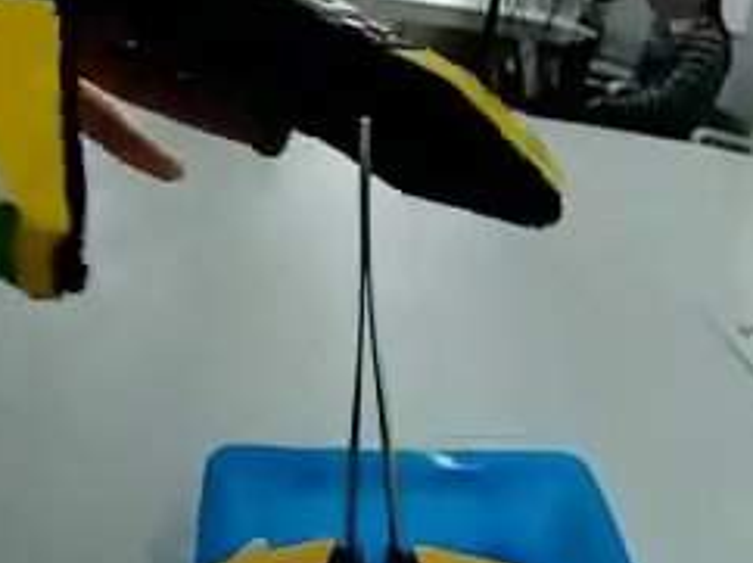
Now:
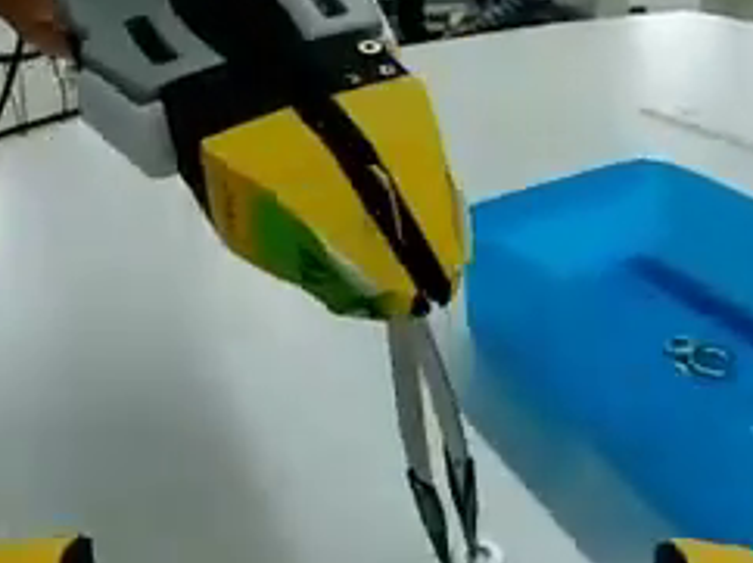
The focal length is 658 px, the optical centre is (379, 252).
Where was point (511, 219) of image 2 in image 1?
[320, 486]
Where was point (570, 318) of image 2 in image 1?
out of view
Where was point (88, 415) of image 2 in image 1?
out of view
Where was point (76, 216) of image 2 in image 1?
hidden
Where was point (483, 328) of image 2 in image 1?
out of view
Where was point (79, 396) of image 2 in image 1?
out of view
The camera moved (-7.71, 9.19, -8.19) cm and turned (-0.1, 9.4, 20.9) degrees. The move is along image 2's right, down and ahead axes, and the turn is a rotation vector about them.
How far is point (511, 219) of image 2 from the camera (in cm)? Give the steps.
Same point in image 1: (320, 486)
Lens distortion: too large to triangulate
Depth ≈ 27.0 cm
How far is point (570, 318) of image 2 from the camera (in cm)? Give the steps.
Same point in image 1: out of view, so can't triangulate
Depth ≈ 20.2 cm
